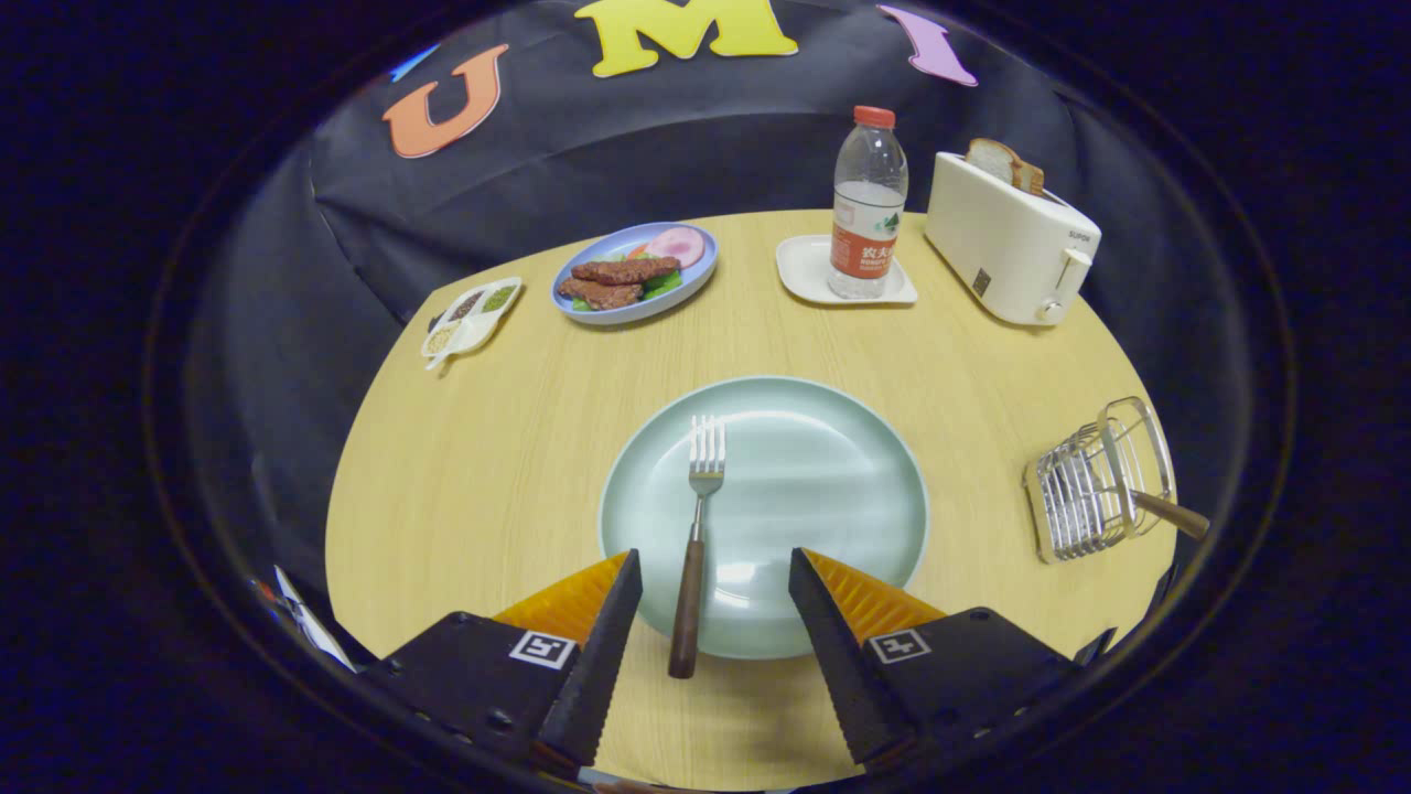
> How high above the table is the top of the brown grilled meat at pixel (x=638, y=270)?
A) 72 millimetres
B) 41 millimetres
B
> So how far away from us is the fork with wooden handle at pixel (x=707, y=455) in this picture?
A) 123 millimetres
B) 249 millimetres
B
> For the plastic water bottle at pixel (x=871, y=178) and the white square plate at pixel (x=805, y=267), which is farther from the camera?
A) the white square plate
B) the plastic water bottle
A
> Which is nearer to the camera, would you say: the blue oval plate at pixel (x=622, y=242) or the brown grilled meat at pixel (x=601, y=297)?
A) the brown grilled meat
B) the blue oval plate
A
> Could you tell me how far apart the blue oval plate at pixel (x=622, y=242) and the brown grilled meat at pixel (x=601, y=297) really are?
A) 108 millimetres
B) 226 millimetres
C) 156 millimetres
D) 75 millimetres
C
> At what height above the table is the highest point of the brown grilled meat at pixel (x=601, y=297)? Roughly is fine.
33 millimetres
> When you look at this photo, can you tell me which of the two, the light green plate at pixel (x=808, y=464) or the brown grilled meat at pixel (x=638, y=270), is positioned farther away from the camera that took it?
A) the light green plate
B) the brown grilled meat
B
